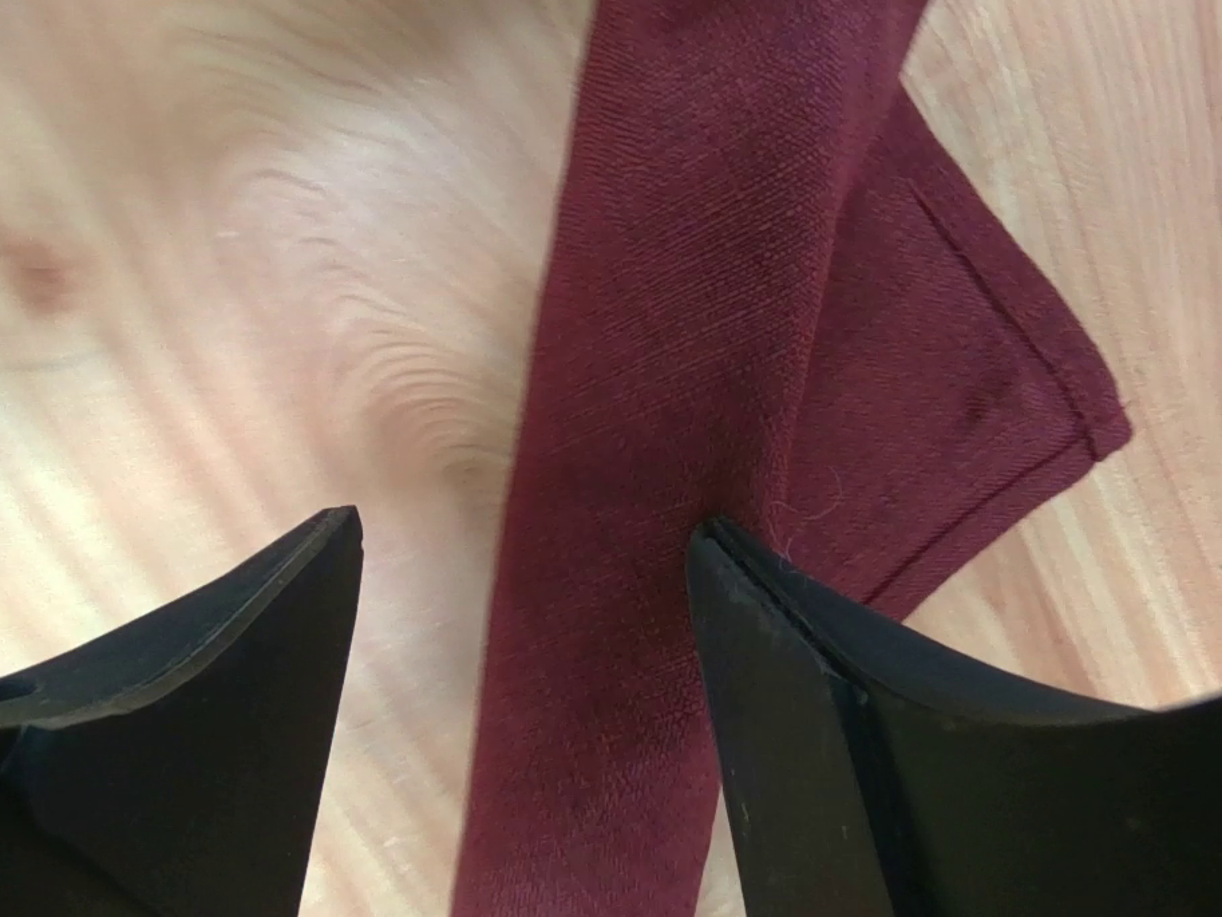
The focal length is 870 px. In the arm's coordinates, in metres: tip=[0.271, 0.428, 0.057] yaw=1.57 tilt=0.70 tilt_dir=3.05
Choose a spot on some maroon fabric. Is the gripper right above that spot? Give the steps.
Maroon fabric: pixel (819, 372)
Where the gripper would land: (513, 488)
Offset right in the image ≈ 0.066 m
Offset up in the image ≈ 0.022 m
Image right, in the arm's axes = (cos(yaw), sin(yaw)) = (cos(1.57), sin(1.57)) = (0.001, 1.000)
Image up, in the arm's axes = (-sin(yaw), cos(yaw)) = (-1.000, 0.001)
Move = offset right × image right + offset up × image up = 0.066 × (0.001, 1.000) + 0.022 × (-1.000, 0.001) = (-0.022, 0.066) m
Goal = tip + move = (0.271, 0.428) + (-0.022, 0.066) = (0.249, 0.494) m
Distance to move = √((-0.022)² + 0.066²) = 0.070 m
Lined up (within 0.02 m)? 0.070 ≥ 0.02, so no
